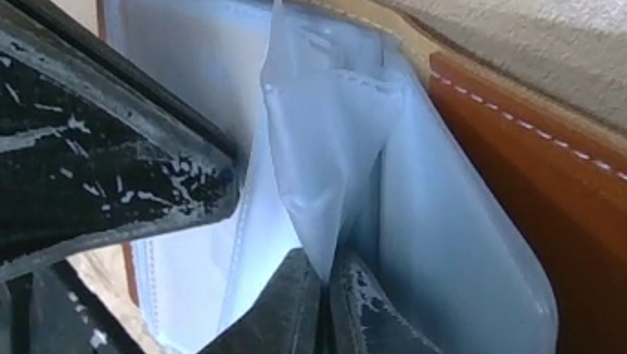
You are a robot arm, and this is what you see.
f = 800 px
[request] The surface at (602, 183) — depth? (in centimeters)
[reply] Close to 10.5 cm.
[request] How far away from the viewer does the surface at (552, 230) sit? (in centimeters)
[reply] The surface at (552, 230) sits about 11.3 cm away.
[request] In this picture, how far from the camera is the surface at (468, 92)? (in centimeters)
[reply] It's 11.6 cm away.
[request] What's the depth to the surface at (278, 283)? (in centimeters)
[reply] The depth is 11.9 cm.
[request] Determine whether the surface at (128, 292) is positioned farther from the camera than the surface at (514, 325).
[reply] yes
[request] I want to know how far the surface at (19, 75) is from the surface at (128, 292). (in centimeters)
[reply] Somewhere around 10.9 cm.
[request] Depth of the surface at (19, 75) from the viewer? (in centimeters)
[reply] I'd estimate 12.0 cm.
[request] Determine the distance from the surface at (514, 325) to the surface at (552, 230). (in centimeters)
[reply] About 1.5 cm, straight-line.
